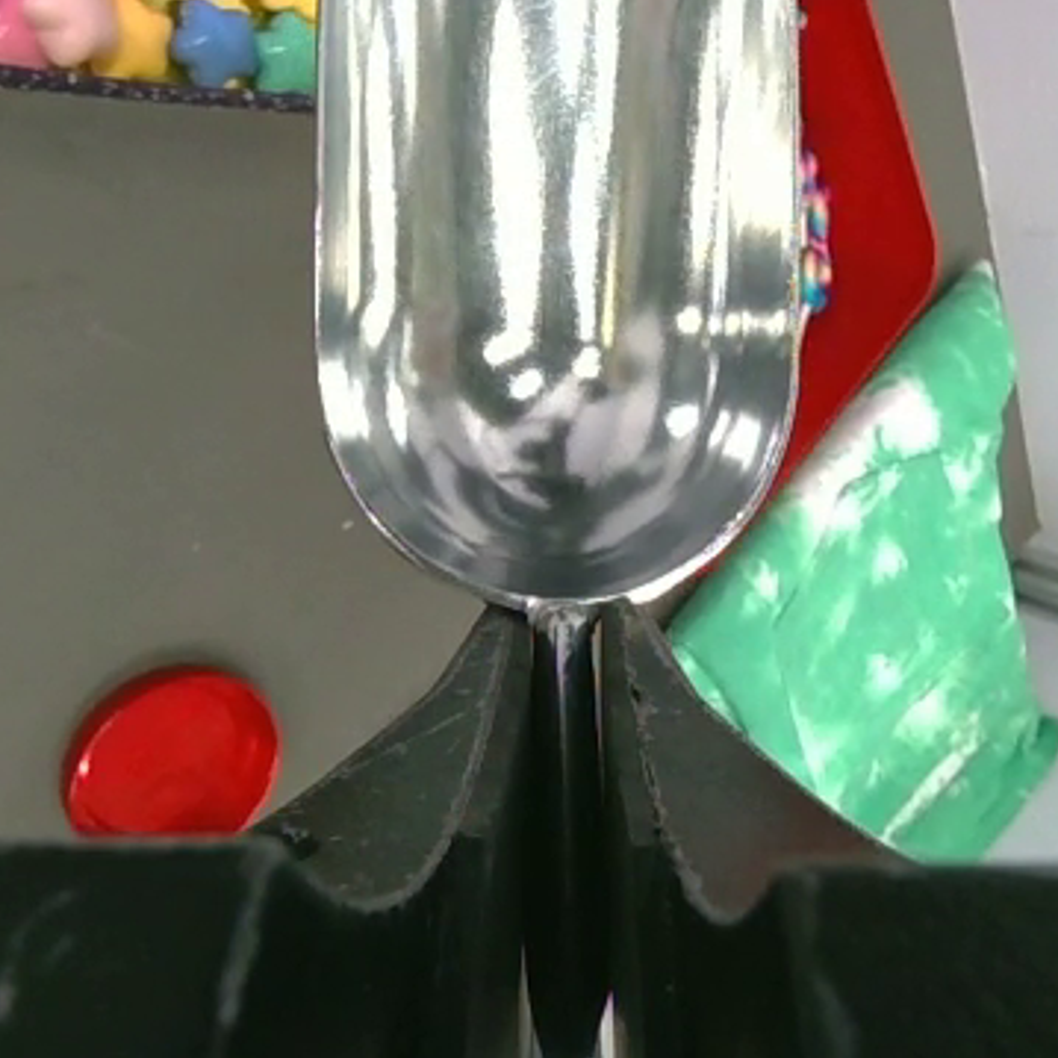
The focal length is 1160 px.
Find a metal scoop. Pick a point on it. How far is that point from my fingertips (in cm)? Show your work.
Where the fingertips would meet: at (572, 621), depth ≈ 14.9 cm
Metal scoop: at (558, 319), depth ≈ 12.3 cm
Forward = object depth − fingertip depth = 12.3 − 14.9 = -2.6 cm
Right of the fingertips ≈ -0.1 cm
Down from the fingertips ≈ -3.5 cm
Straight-line distance = √(forward² + right² + down²) = √((-2.6)² + (-0.1)² + (-3.5)²) = 4.4 cm
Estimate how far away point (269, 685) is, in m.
0.38
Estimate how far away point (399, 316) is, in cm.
12.5
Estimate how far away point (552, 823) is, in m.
0.11
